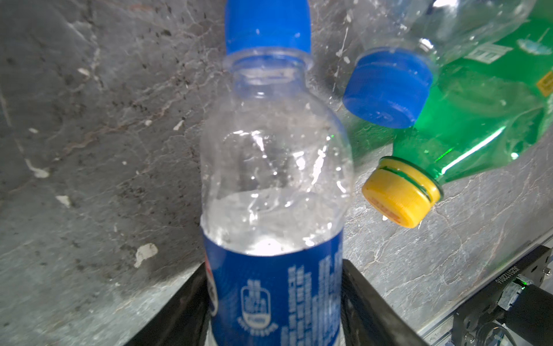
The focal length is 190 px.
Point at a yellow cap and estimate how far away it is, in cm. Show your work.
Pixel: (400, 191)
Endpoints: (385, 215), (417, 169)
Apparent size = sqrt((417 - 385)**2 + (215 - 169)**2) = 56 px
Real size ~ 2.6 cm
Depth = focal length * real size / apparent size = 190 * 2.6 / 56 = 8.8 cm
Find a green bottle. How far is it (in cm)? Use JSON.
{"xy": [486, 114], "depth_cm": 8.3}
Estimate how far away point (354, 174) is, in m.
0.130
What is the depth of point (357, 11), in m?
0.105
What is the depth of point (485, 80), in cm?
8.3
